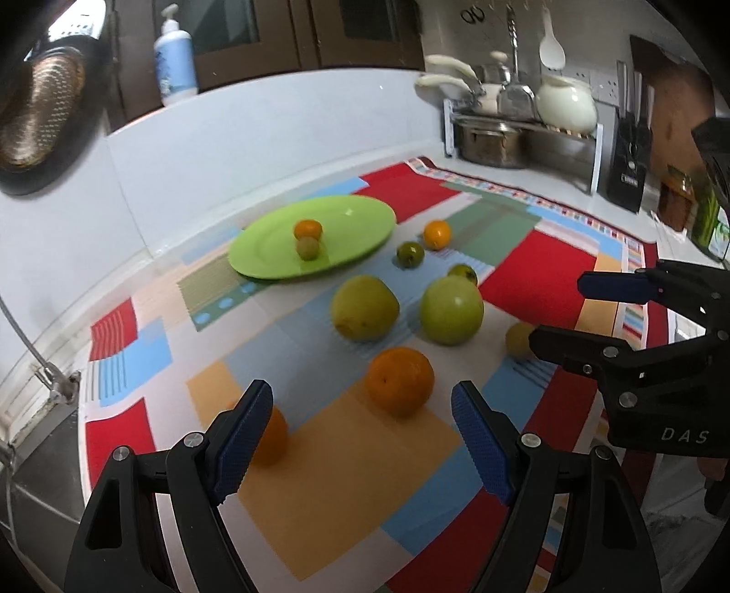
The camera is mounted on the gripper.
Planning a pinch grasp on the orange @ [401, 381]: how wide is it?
Probably around 4cm.

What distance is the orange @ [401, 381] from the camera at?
15cm from the camera.

